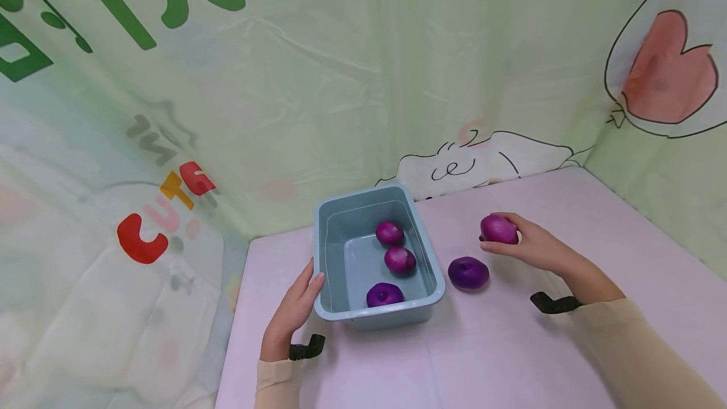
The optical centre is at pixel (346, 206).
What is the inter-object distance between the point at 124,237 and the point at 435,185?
735 millimetres

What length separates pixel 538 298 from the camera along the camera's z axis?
45.9 centimetres

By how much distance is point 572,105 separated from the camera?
60.5 centimetres

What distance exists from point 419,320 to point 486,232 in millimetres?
244

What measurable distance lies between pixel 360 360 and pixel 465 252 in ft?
1.172

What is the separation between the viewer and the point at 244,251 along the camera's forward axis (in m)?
0.839

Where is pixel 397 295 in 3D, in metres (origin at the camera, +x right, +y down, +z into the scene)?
(0.110, 0.213, 0.582)

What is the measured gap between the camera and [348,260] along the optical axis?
718 millimetres

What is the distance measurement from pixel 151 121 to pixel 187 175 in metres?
0.153

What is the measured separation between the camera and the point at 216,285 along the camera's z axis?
67.2 cm

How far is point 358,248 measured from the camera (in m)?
0.736

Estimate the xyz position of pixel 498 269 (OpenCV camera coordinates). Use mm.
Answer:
(338, 158, 607)

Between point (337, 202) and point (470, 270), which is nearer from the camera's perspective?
point (470, 270)

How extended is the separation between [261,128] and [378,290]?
456mm

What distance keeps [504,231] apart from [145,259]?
26.05 inches

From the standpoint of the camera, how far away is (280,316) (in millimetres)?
478

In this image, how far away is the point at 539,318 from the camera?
0.513m

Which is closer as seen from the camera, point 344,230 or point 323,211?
point 323,211

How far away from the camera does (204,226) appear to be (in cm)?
67.8

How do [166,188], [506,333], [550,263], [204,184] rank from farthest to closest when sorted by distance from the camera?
[204,184], [166,188], [506,333], [550,263]

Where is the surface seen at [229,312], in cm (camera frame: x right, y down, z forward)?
(-30.1, 30.3, 69.6)

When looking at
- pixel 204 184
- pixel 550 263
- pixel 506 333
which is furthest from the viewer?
pixel 204 184

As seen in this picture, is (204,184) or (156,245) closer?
(156,245)
